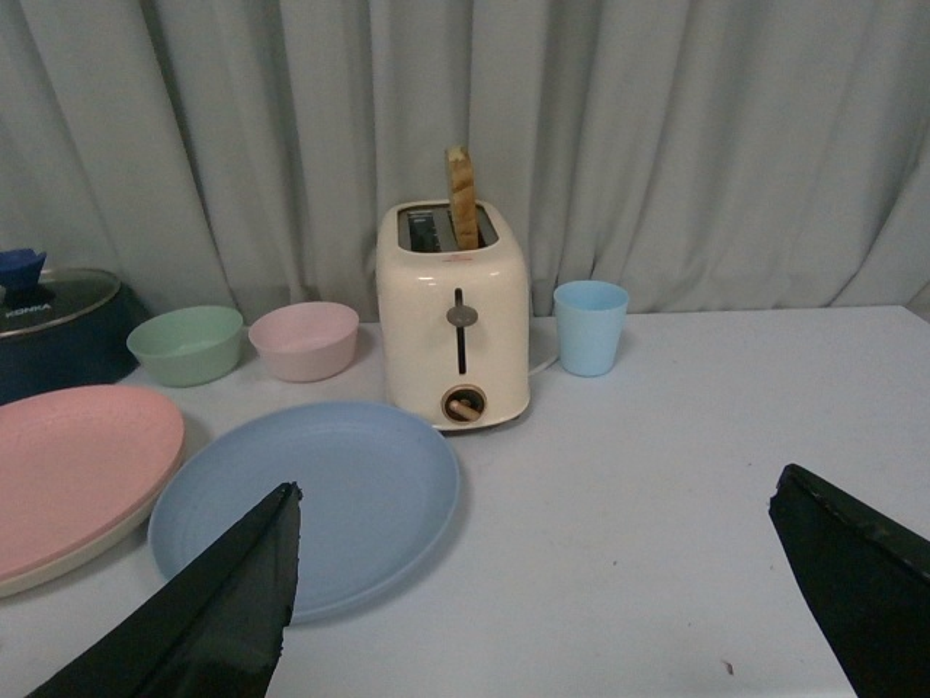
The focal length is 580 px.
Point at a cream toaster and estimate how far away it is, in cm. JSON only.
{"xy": [452, 336], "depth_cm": 47.7}
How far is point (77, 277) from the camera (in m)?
0.65
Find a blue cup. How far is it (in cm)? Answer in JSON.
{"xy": [590, 327], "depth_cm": 57.9}
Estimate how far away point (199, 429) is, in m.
0.56
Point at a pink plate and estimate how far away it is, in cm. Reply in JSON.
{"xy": [71, 466], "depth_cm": 50.2}
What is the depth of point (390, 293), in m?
0.48
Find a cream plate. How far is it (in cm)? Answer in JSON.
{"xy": [41, 575], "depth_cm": 38.9}
